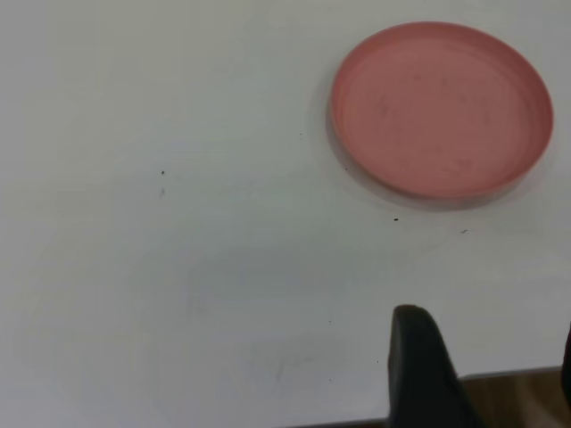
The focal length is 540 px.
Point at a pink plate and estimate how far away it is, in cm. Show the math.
Location: (441, 111)
Endpoints: (332, 95), (551, 126)
Size in pixels = √((551 - 332)² + (126 - 95)²) = 221 px
Actual size ≈ 19.9 cm
Depth = focal length × actual size / size in pixels = 540 × 19.9 / 221 = 48.6 cm
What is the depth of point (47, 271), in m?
0.46
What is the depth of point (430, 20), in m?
0.57
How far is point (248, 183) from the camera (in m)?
0.49
